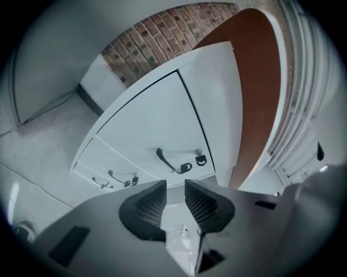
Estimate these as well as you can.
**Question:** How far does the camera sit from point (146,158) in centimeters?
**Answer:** 18.6

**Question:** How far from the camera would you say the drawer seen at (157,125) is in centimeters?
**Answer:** 13.2

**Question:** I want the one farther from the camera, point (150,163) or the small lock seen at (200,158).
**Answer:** point (150,163)

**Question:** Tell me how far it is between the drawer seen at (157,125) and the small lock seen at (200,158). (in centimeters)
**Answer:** 11.0

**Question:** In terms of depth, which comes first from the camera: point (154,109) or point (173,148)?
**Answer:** point (154,109)

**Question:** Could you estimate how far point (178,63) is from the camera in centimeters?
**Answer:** 7.6

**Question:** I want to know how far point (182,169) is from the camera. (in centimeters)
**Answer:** 16.7

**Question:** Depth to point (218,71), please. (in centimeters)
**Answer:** 7.4

